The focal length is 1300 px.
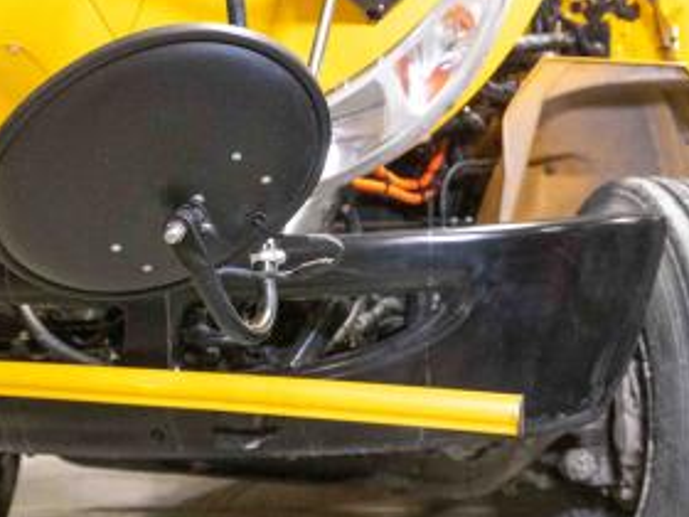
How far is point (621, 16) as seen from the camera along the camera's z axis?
2.76 metres

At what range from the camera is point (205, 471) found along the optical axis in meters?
2.46

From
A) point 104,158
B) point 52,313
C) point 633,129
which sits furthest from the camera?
point 633,129

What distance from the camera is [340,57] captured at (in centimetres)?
167

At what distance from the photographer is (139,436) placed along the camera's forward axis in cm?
190

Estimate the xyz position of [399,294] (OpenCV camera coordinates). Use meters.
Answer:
(0.08, 0.05, 1.83)

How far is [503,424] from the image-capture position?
1761 millimetres

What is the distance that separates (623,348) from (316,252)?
53cm

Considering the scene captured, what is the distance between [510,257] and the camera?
180 cm

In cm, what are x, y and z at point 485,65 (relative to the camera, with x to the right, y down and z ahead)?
(19, -26, 176)

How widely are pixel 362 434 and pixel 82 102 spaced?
2.32 ft

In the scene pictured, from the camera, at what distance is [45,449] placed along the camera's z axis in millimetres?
1990

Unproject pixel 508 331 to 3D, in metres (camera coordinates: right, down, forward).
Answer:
(0.23, 0.10, 1.80)

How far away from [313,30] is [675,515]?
1026mm

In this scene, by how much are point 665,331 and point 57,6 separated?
115cm

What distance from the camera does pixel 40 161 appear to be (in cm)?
140

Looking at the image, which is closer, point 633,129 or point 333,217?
point 333,217

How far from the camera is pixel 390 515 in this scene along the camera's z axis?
3.73 meters

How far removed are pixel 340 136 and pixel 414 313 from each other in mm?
295

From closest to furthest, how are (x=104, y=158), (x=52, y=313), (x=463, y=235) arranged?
(x=104, y=158) → (x=463, y=235) → (x=52, y=313)

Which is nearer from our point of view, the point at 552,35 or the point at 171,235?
the point at 171,235

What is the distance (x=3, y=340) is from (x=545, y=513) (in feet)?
6.43

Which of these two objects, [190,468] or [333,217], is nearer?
[333,217]
